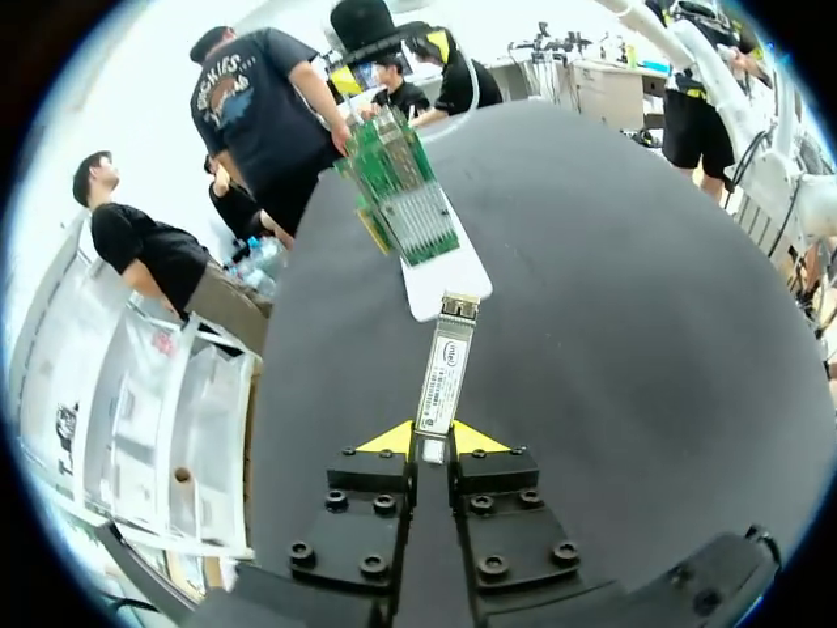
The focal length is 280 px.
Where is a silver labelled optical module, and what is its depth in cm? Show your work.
Location: (458, 319)
Edges: (430, 436), (462, 295)
Span in pixels = √((462 − 430)² + (436 − 295)²) = 145 px
Physical span ≈ 5.5 cm
Depth = focal length × physical span ÷ span in pixels = 280 × 5.5 ÷ 145 = 10.6 cm
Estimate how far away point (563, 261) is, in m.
0.24
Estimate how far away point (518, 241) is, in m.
0.28
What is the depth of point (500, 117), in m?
0.52
